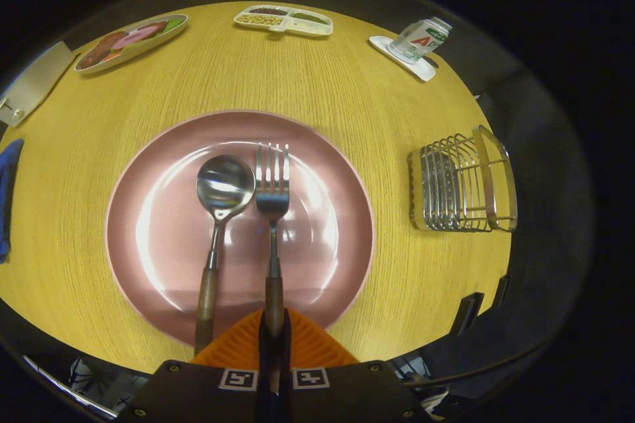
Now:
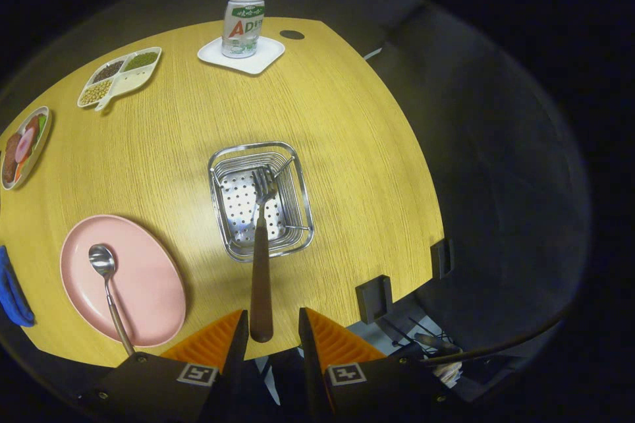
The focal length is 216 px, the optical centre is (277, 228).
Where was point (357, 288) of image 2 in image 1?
[464, 299]
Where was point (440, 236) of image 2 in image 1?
[504, 269]
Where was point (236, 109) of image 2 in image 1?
[414, 100]
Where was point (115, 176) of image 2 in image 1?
[281, 92]
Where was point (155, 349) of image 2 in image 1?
hidden
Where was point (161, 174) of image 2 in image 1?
[348, 117]
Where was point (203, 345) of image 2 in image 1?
on the gripper
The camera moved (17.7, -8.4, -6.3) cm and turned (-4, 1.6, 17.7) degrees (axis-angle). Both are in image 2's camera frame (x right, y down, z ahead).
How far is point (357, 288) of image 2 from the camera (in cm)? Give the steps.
Same point in image 1: (464, 299)
Lens distortion: too large to triangulate
Depth by eye ≈ 29.0 cm
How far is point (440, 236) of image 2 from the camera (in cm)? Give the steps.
Same point in image 1: (504, 269)
Lens distortion: too large to triangulate
Depth by eye ≈ 32.3 cm
